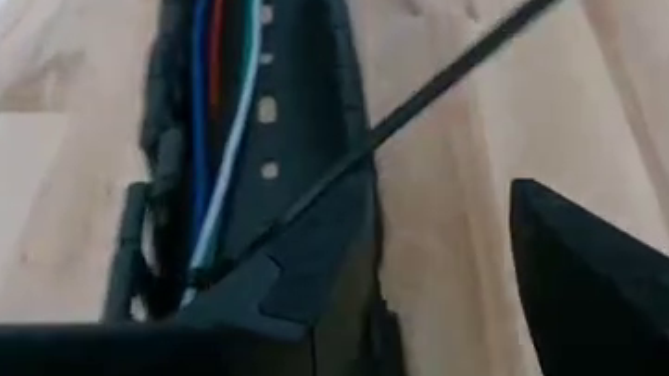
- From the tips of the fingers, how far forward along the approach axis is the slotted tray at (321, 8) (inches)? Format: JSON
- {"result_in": 4.7}
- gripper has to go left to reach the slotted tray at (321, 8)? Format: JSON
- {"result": true}
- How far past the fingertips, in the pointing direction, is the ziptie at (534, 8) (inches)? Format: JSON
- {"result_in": 5.3}
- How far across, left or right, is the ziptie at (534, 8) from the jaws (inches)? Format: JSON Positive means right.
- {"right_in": 1.8}
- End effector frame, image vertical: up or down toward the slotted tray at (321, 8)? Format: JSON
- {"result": "up"}
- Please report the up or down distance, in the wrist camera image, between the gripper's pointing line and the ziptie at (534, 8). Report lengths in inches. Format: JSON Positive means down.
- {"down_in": -0.5}
